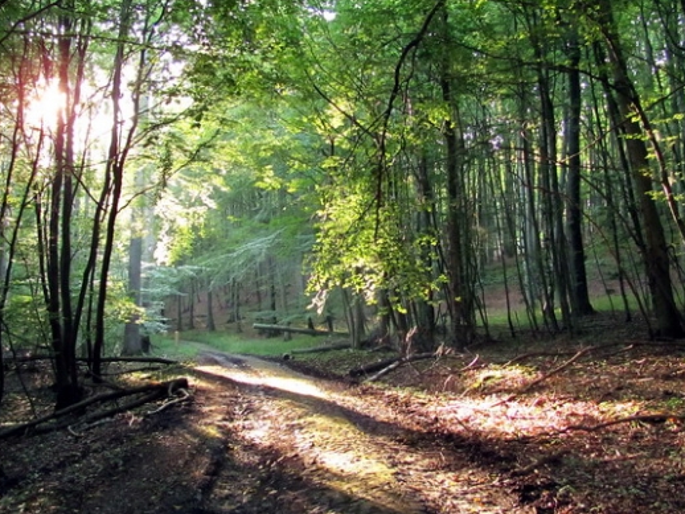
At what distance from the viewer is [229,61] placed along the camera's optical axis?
797 centimetres

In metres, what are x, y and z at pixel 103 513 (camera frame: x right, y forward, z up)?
(-2.23, 5.12, -2.40)

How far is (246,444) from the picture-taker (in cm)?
713

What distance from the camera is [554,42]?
10.6 meters

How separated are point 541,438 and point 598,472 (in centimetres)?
117

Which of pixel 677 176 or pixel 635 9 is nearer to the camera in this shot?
pixel 677 176

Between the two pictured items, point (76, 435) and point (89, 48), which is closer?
point (76, 435)

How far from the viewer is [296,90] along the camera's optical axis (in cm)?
1215

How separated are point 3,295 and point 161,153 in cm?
490

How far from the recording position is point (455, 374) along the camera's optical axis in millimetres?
10333

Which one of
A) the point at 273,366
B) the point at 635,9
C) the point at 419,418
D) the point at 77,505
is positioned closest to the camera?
the point at 77,505

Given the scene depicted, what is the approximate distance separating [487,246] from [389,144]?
2353 cm

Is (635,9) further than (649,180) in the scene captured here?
Yes

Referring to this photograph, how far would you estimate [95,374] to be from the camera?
11.3 m

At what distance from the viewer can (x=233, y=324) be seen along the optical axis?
39.2 meters

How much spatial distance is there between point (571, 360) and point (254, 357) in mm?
14723

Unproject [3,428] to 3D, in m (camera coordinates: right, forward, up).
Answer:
(-5.41, 8.81, -2.75)

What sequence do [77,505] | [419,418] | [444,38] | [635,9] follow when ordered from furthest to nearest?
[635,9] → [419,418] → [444,38] → [77,505]

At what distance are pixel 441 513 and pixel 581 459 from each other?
1.73 m

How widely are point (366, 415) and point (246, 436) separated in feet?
6.00

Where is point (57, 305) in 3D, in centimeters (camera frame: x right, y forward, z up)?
(-507, 984, -87)

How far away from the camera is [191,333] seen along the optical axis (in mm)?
37725

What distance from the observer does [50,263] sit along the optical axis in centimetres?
1028
